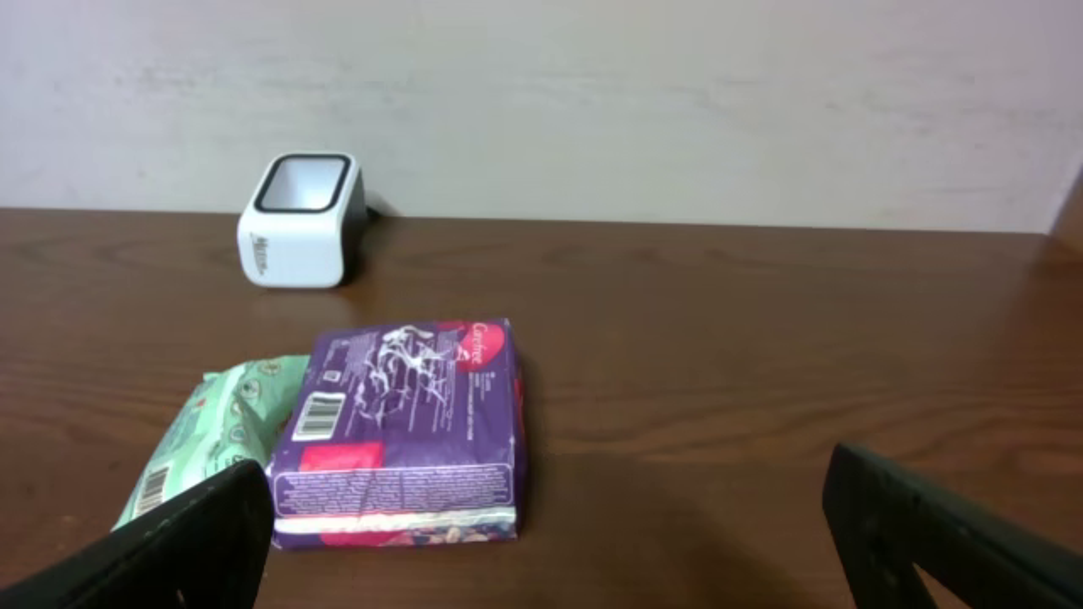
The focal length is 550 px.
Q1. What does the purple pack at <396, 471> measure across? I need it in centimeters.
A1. 11.1cm

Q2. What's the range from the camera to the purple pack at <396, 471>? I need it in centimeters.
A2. 24.3cm

